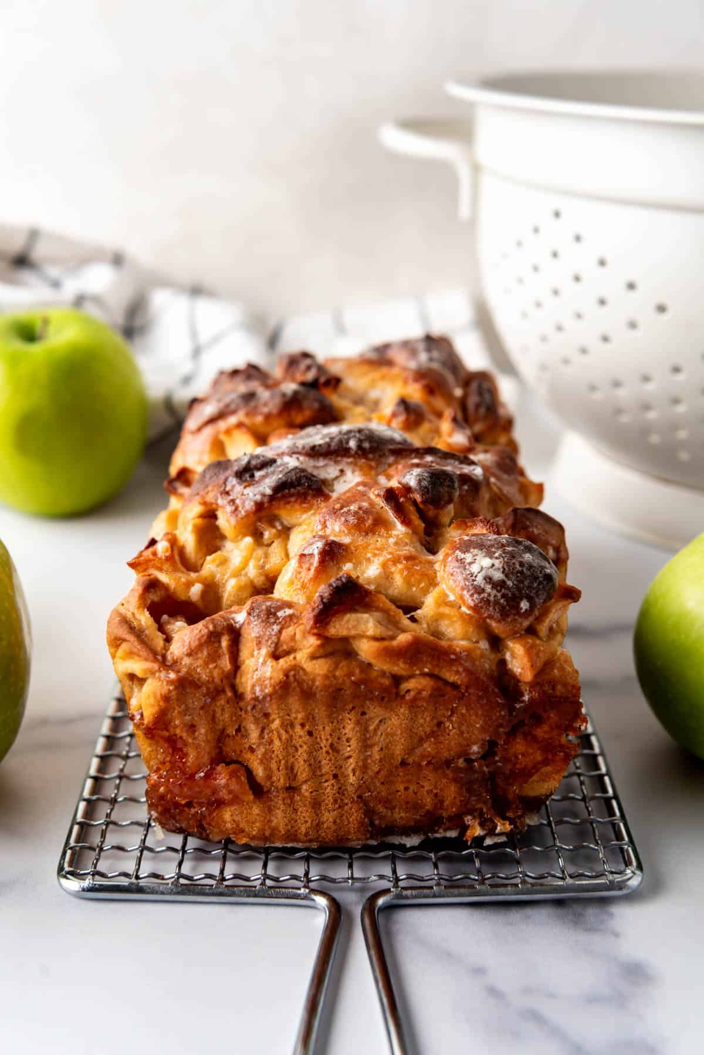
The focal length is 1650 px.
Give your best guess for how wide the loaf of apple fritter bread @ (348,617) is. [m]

0.117m

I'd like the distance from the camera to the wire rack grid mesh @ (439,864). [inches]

17.5in

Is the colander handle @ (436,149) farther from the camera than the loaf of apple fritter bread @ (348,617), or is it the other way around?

The colander handle

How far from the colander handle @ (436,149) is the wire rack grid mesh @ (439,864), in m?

0.288m

